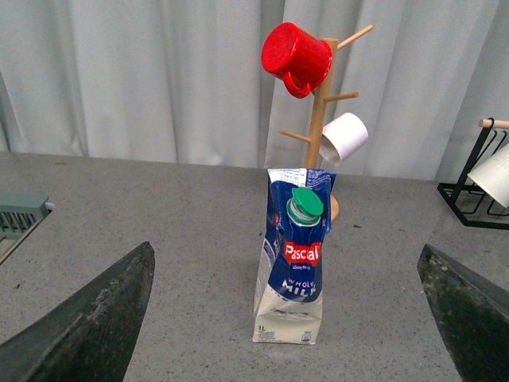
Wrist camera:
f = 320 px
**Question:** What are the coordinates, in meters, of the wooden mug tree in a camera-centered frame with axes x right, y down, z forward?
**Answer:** [0.101, -0.154, 0.468]

